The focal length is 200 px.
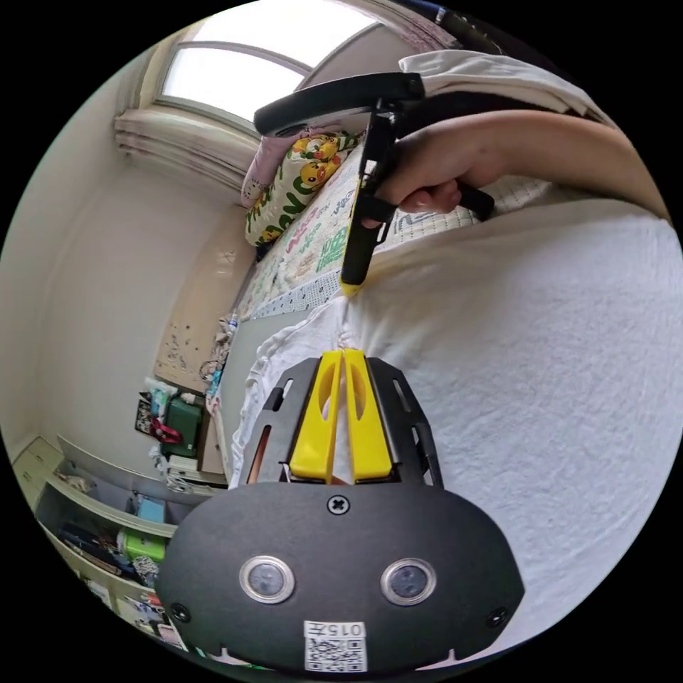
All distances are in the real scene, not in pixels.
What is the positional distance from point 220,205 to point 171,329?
6.537 ft

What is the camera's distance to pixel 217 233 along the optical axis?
2309 millimetres

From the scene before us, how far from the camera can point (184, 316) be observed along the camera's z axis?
7.132 feet

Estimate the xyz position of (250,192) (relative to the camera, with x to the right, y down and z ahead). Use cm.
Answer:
(-97.6, -161.4, 154.8)

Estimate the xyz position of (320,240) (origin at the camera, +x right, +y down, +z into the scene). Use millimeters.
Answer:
(-115, -516, 872)

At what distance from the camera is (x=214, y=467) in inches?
72.86

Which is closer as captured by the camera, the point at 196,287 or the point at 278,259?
the point at 278,259

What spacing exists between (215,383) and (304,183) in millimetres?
2029

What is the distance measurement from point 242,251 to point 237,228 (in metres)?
0.42

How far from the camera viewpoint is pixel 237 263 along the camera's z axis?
2.52 m

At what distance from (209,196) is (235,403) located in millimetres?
3178

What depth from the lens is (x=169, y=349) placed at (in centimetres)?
207.3

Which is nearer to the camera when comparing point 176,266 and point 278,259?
point 278,259

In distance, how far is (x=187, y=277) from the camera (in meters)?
2.15

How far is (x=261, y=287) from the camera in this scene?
61.46 inches

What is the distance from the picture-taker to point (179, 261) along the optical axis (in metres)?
2.06

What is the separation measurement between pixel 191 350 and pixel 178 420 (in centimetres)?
94.5

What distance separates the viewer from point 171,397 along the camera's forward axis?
1865 mm

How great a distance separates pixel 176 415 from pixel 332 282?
256.3 cm

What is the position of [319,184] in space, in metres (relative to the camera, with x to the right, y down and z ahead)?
(-0.188, -1.208, 1.172)
